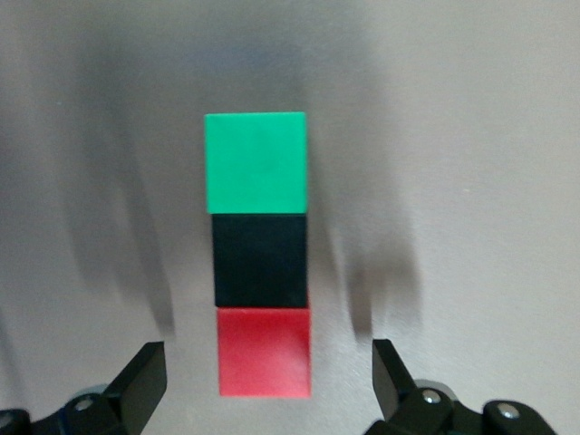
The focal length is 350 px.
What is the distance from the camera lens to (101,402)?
105 mm

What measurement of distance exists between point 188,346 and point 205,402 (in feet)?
0.097

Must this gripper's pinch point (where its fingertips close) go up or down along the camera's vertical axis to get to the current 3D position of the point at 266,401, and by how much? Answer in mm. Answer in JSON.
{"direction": "down", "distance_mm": 29}

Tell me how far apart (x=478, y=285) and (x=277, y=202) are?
0.101 meters

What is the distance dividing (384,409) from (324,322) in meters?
0.046

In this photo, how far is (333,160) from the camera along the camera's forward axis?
0.511 feet

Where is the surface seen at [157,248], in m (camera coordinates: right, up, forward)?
(-0.064, -0.014, 0.165)

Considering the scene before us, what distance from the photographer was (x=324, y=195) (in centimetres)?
15.8

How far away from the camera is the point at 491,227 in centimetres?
15.4

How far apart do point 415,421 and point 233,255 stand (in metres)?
0.077

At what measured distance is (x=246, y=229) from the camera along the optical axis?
12.8 centimetres

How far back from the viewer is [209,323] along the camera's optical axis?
16.7 cm

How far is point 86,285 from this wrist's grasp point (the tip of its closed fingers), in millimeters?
93

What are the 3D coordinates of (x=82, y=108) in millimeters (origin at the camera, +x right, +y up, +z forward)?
(-97, 51, 160)

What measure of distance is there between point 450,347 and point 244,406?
10.2 cm

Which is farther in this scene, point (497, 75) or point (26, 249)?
point (26, 249)

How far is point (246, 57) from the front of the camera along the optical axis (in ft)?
0.504

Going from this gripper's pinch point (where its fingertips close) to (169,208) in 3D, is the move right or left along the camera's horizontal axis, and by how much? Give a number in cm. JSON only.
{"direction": "left", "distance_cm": 4.6}

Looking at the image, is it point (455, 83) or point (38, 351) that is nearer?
point (455, 83)

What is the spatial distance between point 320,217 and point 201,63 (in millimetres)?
86

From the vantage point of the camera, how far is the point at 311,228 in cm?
15.9

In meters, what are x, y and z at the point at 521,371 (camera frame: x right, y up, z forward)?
(0.106, -0.070, 0.160)

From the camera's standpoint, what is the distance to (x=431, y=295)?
6.26 inches

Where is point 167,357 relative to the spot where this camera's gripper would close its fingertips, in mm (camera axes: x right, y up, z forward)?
(-50, -8, 6)

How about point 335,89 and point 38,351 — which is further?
point 38,351
